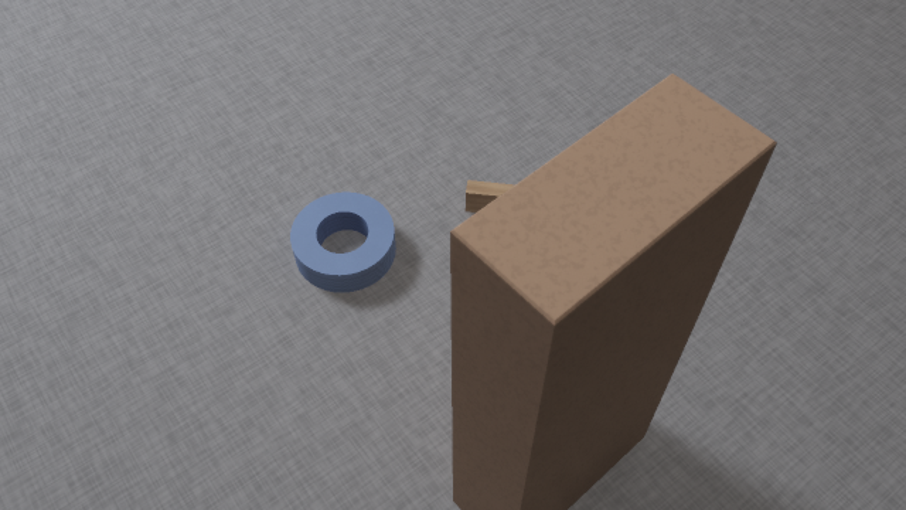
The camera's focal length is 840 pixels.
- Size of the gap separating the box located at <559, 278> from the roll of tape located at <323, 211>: 13.3 cm
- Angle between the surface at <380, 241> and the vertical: 90°
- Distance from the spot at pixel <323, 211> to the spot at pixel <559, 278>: 30.9 cm
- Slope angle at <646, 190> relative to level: 0°
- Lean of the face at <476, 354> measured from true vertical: 0°
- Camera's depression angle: 55°
